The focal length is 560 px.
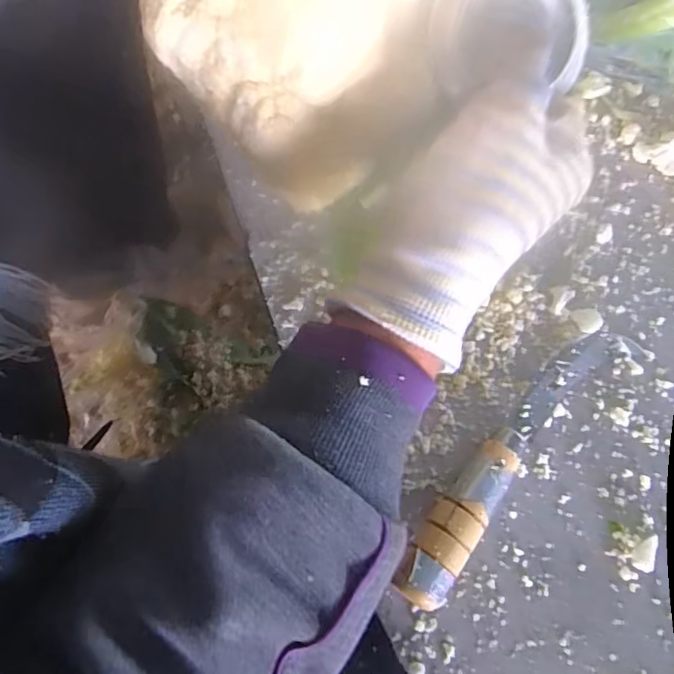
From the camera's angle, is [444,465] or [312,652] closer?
[312,652]

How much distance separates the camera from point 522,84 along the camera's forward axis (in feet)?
0.641

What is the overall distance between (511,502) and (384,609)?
0.276 feet

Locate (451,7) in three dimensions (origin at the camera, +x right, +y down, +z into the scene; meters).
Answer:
(0.043, -0.125, 0.213)

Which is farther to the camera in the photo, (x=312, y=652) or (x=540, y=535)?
(x=540, y=535)

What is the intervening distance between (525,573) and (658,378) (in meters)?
0.127

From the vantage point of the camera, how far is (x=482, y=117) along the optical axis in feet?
0.630

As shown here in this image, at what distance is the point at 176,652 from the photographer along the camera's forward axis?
0.555 feet

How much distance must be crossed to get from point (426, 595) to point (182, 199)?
0.531 m

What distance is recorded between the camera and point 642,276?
323mm

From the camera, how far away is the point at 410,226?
0.202 meters

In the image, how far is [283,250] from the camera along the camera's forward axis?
33.0 centimetres

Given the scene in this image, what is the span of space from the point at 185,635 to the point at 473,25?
9.10 inches

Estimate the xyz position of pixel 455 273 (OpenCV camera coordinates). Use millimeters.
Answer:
(41, -22, 195)

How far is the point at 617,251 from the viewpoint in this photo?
0.327 meters

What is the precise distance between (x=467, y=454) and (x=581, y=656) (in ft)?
0.353

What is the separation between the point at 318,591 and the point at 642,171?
0.308 m

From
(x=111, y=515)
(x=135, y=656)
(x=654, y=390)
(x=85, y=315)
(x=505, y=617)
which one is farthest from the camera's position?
(x=85, y=315)

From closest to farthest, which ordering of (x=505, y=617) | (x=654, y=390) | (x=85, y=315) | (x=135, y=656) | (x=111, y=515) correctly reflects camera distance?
1. (x=135, y=656)
2. (x=111, y=515)
3. (x=505, y=617)
4. (x=654, y=390)
5. (x=85, y=315)

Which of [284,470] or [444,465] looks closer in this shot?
[284,470]

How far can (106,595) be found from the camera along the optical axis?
176 millimetres

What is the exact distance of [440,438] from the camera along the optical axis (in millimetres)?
300

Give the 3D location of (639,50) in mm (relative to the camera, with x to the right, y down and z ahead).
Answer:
(172, -163, 320)
